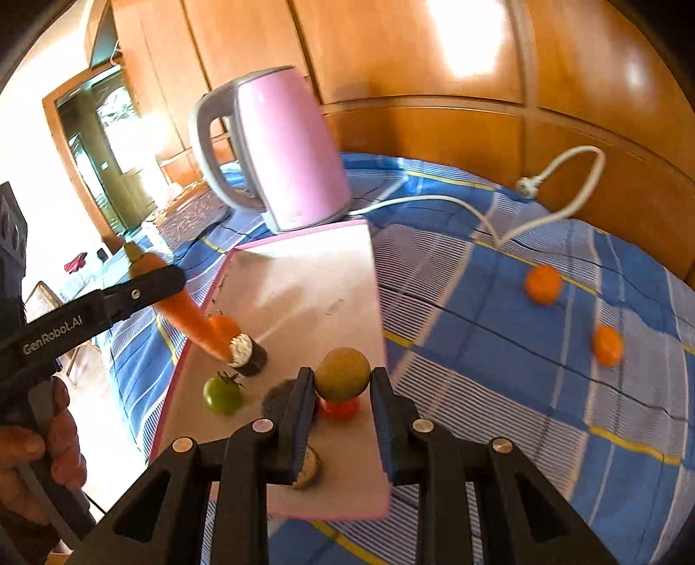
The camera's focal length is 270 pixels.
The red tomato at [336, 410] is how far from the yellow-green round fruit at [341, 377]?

2.8 inches

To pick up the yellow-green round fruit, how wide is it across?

0.9 inches

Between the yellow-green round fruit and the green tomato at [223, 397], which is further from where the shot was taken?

The green tomato

